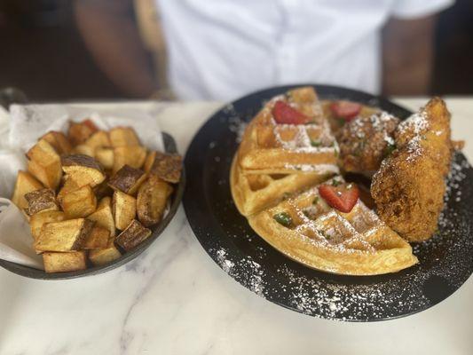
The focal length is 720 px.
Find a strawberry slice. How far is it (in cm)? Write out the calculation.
Location: (340, 196)
Opposite edges: (319, 191), (357, 200)
Apparent size = sqrt((357 - 319)**2 + (200 - 191)**2) = 39 px
Physical size ~ 2.9 cm
Depth = focal length * physical size / apparent size = 720 * 2.9 / 39 = 53.5 cm
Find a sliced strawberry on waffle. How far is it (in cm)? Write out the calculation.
Location: (287, 114)
Opposite edges: (272, 108), (307, 122)
Apparent size = sqrt((307 - 272)**2 + (122 - 108)**2) = 38 px
Physical size ~ 3.1 cm
Depth = focal length * physical size / apparent size = 720 * 3.1 / 38 = 58.7 cm
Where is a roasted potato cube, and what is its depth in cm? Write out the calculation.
Location: (64, 235)
Opposite edges: (35, 243), (93, 225)
Apparent size = sqrt((93 - 35)**2 + (243 - 225)**2) = 61 px
Physical size ~ 4.2 cm
Depth = focal length * physical size / apparent size = 720 * 4.2 / 61 = 49.6 cm
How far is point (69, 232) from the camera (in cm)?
49.7
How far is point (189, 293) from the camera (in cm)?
53.2
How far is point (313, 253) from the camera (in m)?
0.519
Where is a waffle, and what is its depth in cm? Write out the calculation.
Location: (334, 237)
Opposite edges: (248, 217), (415, 258)
Apparent size = sqrt((415 - 248)**2 + (258 - 217)**2) = 172 px
Physical size ~ 12.5 cm
Depth = focal length * physical size / apparent size = 720 * 12.5 / 172 = 52.3 cm
